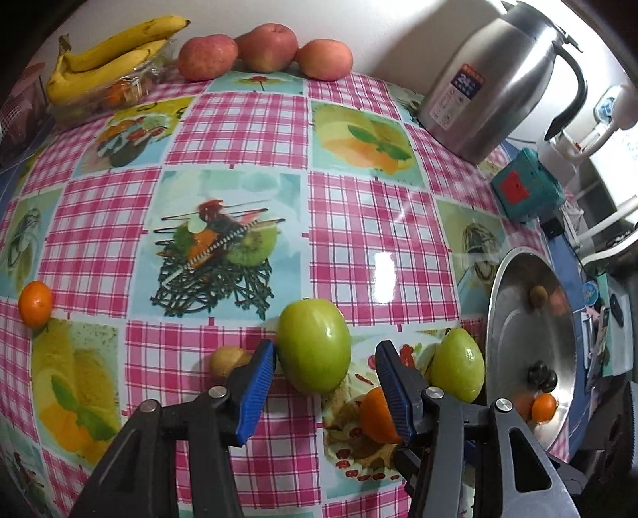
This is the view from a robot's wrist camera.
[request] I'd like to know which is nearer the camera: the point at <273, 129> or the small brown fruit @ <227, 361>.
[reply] the small brown fruit @ <227, 361>
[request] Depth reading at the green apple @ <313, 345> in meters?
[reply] 0.110 meters
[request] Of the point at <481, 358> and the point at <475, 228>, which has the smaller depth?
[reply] the point at <481, 358>
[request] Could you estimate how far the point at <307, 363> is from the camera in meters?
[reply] 0.109 meters
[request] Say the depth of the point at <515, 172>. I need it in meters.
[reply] 0.217 meters
